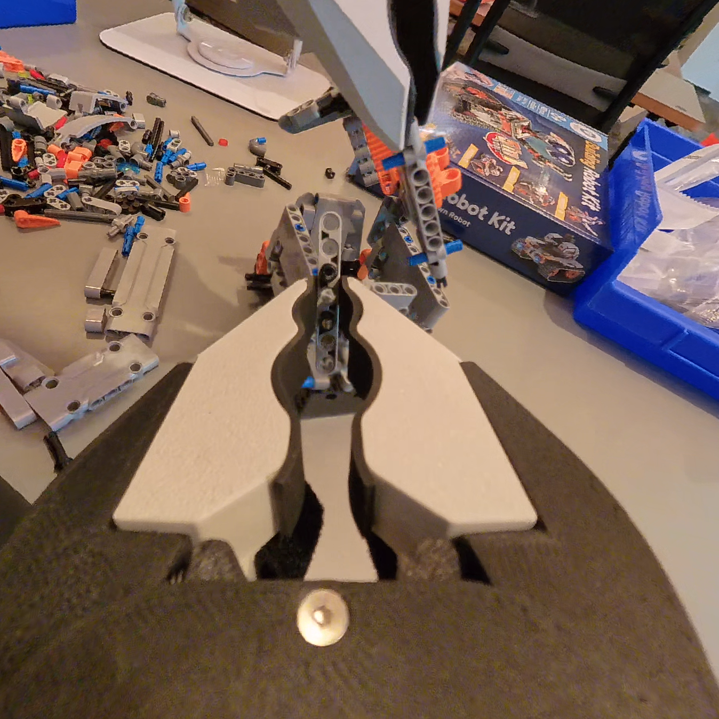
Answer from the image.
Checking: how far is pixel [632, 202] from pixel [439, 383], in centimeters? 37.7 centimeters
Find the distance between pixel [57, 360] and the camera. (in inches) 8.1 inches
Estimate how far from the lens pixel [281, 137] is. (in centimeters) 40.4 centimeters
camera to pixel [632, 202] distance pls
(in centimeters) 37.0 centimeters
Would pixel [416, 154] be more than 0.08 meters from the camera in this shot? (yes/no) Yes
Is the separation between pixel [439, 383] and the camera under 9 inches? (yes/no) Yes
